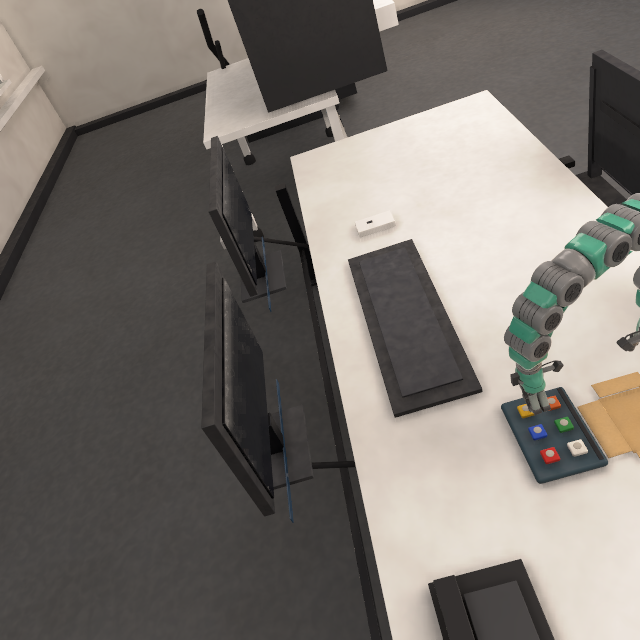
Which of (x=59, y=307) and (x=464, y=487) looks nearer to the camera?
(x=464, y=487)

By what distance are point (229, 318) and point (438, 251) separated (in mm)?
1001

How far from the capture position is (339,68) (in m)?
3.486

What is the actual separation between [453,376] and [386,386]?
0.678ft

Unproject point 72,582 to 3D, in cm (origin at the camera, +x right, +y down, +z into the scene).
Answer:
(-108.9, 115.5, 252.7)

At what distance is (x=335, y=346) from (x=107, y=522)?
1.532 m

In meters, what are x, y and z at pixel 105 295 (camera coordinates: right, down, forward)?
(-1.563, -0.179, 4.187)

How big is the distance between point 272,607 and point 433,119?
7.983 feet

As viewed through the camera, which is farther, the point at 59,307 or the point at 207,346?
the point at 59,307

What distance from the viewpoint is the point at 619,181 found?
2.368 metres

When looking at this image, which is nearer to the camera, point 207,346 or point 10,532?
point 207,346

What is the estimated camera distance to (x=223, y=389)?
1314 millimetres

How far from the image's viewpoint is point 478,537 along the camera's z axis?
1.391 metres

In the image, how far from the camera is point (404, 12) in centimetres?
665.5

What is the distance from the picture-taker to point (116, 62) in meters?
6.708

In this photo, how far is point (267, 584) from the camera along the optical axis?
2265 millimetres

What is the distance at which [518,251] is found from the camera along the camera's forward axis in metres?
2.089

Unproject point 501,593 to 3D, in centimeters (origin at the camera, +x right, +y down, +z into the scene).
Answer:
(39.4, 59.3, 124.6)

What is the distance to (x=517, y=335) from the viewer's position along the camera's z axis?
1.319 meters

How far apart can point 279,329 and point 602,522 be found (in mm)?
2247

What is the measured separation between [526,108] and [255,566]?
3797mm

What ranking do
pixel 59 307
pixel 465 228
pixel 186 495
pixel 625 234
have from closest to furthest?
pixel 625 234
pixel 465 228
pixel 186 495
pixel 59 307

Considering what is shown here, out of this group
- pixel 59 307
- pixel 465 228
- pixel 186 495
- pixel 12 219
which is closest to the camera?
pixel 465 228
